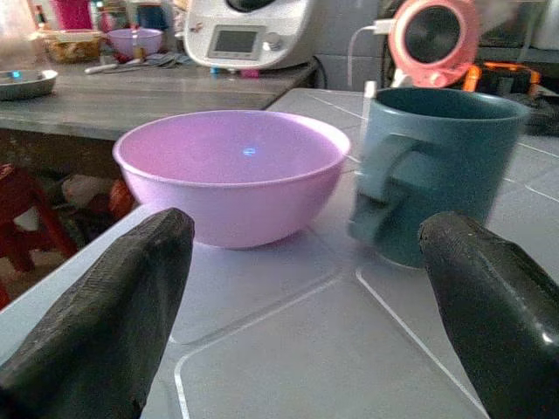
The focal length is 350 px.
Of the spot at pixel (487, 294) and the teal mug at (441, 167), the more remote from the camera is the teal mug at (441, 167).
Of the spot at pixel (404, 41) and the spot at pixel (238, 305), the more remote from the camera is the spot at pixel (404, 41).
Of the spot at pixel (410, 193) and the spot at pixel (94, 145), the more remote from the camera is the spot at pixel (94, 145).
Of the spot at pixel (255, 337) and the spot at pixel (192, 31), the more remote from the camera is the spot at pixel (192, 31).
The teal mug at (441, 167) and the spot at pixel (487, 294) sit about eleven centimetres from each other.
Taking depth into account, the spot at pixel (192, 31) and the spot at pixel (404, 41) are forty-seven centimetres apart.
